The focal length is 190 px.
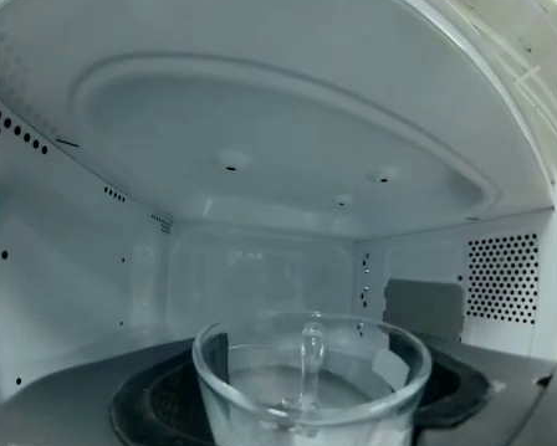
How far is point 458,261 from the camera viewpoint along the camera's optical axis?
0.12 metres

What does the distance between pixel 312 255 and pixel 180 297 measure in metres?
0.20

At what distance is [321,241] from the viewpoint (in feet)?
0.94

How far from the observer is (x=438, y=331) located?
0.12 metres

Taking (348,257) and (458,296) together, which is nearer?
(458,296)

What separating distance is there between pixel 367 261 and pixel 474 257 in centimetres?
15.9

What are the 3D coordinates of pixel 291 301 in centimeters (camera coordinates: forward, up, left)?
(26.3, -11.6, -1.7)

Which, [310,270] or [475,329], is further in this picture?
[310,270]

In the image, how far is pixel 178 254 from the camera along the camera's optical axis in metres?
0.25

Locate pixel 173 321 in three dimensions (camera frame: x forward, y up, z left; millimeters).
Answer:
(230, -131, 151)

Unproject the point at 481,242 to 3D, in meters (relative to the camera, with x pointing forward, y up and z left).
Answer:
(0.100, -0.012, -0.165)

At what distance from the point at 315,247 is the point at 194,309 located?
0.647 feet

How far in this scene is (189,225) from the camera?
0.844 feet

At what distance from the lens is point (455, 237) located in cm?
12.6

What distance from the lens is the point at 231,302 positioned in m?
0.25

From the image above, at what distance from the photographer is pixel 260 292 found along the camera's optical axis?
0.26 meters

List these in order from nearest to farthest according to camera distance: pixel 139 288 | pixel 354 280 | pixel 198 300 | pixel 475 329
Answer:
pixel 475 329
pixel 139 288
pixel 198 300
pixel 354 280

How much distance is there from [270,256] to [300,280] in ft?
0.19

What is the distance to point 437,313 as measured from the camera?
0.419ft

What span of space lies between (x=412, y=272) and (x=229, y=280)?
23.4 cm

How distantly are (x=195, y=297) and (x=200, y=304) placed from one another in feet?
0.04

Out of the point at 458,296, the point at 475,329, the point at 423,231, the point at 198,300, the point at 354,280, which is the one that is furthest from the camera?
the point at 354,280

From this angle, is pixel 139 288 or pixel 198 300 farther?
pixel 198 300
